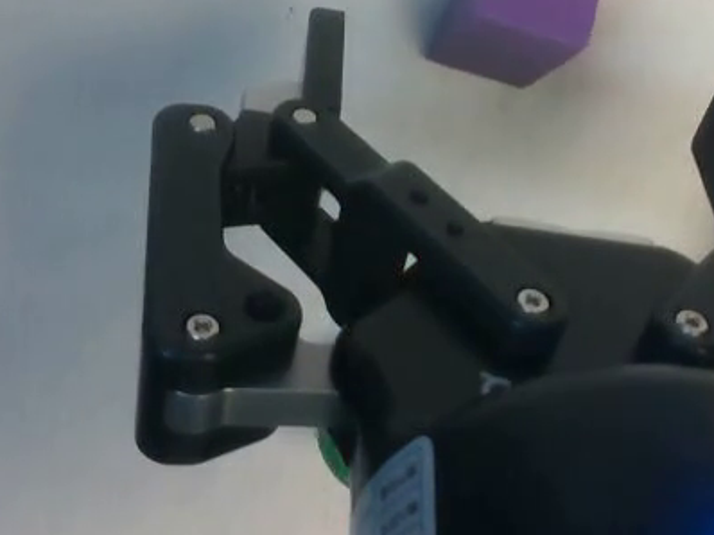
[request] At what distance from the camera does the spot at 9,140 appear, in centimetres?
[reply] 30
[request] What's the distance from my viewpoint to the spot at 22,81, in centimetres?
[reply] 29
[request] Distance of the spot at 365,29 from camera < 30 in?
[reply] Yes.
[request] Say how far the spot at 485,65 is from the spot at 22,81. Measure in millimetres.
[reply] 122
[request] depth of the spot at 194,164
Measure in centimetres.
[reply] 17
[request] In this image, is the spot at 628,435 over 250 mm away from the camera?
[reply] No.
